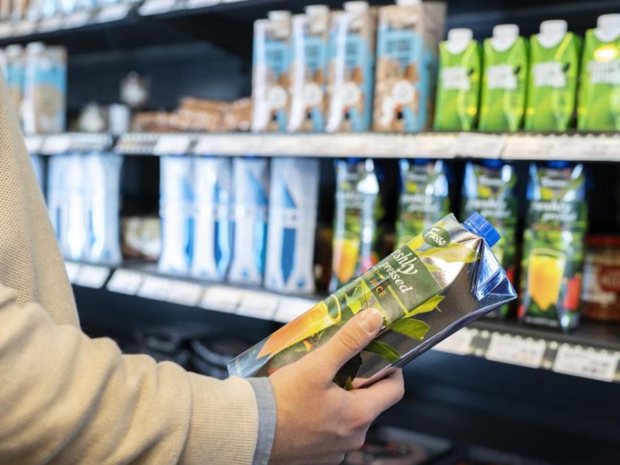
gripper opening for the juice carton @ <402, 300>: 8 centimetres.
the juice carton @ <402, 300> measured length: 23 centimetres.
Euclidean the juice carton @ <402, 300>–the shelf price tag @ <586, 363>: 39 centimetres.
